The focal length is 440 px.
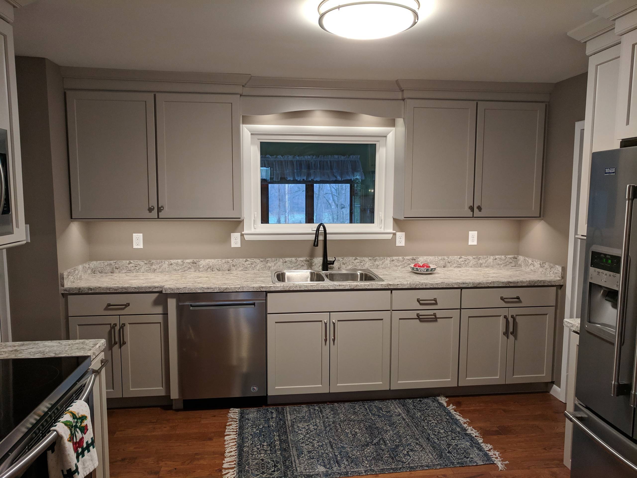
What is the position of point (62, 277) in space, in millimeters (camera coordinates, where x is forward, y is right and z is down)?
(2854, -1667, 253)

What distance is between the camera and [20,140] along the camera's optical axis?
8.80ft

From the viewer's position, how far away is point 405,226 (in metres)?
3.62

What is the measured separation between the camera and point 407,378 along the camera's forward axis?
313 cm

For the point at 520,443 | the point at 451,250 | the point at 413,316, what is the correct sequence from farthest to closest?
1. the point at 451,250
2. the point at 413,316
3. the point at 520,443

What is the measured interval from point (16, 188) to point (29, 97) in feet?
3.59

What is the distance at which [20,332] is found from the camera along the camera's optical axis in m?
2.84

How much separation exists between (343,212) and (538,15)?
198 cm

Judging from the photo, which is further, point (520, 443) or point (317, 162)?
point (317, 162)

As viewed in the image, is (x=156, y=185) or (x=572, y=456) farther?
(x=156, y=185)

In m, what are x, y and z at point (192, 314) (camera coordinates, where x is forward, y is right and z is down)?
(2.91, -0.83, 0.50)

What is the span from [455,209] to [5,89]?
2.81 meters

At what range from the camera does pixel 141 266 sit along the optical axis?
336 cm

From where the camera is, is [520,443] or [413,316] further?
[413,316]

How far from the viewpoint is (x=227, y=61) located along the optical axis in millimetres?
2738

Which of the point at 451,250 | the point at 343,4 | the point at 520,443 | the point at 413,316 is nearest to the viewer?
the point at 343,4

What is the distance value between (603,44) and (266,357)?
2639 mm

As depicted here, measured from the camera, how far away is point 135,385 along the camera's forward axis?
9.81 ft

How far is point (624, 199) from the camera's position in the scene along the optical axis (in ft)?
5.46

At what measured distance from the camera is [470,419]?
2902mm

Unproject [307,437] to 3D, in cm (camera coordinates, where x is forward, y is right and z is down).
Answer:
(266, -7, 120)

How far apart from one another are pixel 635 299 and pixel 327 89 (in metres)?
2.33

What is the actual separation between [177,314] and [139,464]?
2.93 feet
